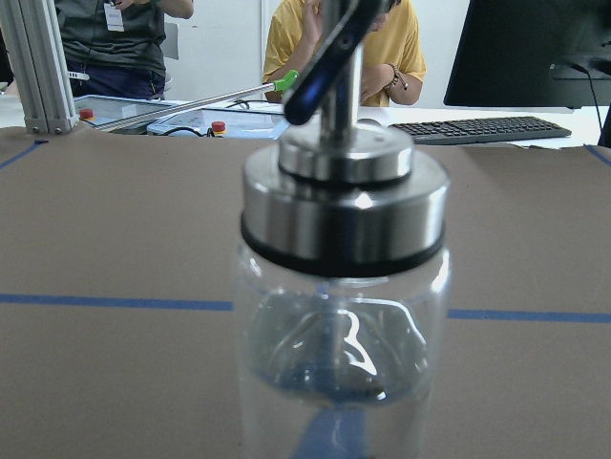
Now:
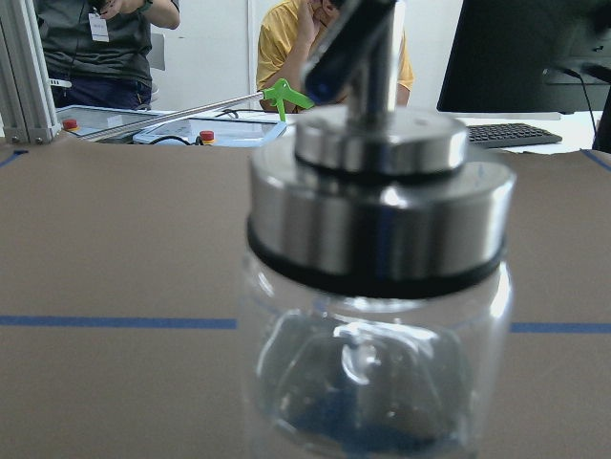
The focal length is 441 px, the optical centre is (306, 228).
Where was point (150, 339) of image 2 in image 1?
[162, 319]
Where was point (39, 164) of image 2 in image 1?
[58, 154]
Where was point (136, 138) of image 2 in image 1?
[149, 128]
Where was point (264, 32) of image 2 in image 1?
[276, 25]
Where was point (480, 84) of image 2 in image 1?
[487, 79]
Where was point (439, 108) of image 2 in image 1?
[446, 102]
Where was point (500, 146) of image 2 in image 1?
[507, 140]
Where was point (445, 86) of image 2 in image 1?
[451, 82]
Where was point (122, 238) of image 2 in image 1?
[137, 226]
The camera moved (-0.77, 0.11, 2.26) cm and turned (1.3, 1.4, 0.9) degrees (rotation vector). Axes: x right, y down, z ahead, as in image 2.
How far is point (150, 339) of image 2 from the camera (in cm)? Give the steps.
In image 1: (162, 319)
Lens distortion: small
With the camera's turn undone = (162, 319) rotated by (-1.3, -1.4, -0.9) degrees = (151, 333)
Parallax in y = 333 - 339 = -6 px, too small to triangulate
Depth by eye ≈ 27.9 cm
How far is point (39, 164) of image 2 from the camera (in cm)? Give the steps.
In image 1: (58, 154)
Lens distortion: small
With the camera's turn undone = (58, 154) rotated by (-1.3, -1.4, -0.9) degrees = (43, 167)
Parallax in x = 43 - 39 = 4 px, too small to triangulate
Depth by eye ≈ 55.4 cm
